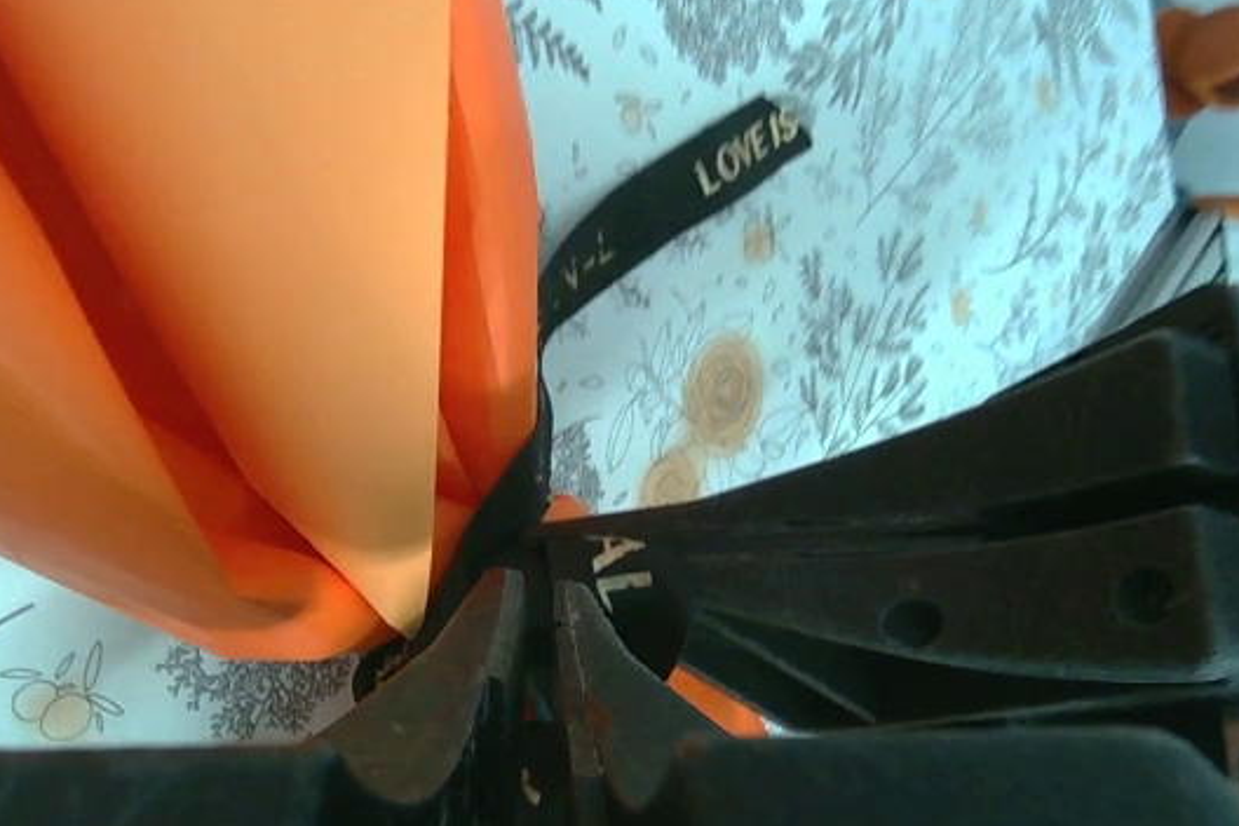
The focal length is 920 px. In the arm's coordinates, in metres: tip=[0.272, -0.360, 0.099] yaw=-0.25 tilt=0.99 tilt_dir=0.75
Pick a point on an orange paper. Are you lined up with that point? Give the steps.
Orange paper: pixel (165, 200)
Where the gripper would land if lowered straight down: (428, 564)
Offset right in the image ≈ -0.054 m
Offset up in the image ≈ 0.057 m
Image right, in the arm's axes = (cos(yaw), sin(yaw)) = (cos(-0.25), sin(-0.25)) = (0.969, -0.247)
Image up, in the arm's axes = (-sin(yaw), cos(yaw)) = (0.247, 0.969)
Move = offset right * image right + offset up * image up = -0.054 * (0.969, -0.247) + 0.057 * (0.247, 0.969) = (-0.038, 0.069) m
Goal = tip + move = (0.272, -0.360) + (-0.038, 0.069) = (0.234, -0.291) m
Length of the move = sqrt((-0.038)^2 + 0.069^2) = 0.079 m
Lined up (within 0.02 m)? 0.079 >= 0.02, so no
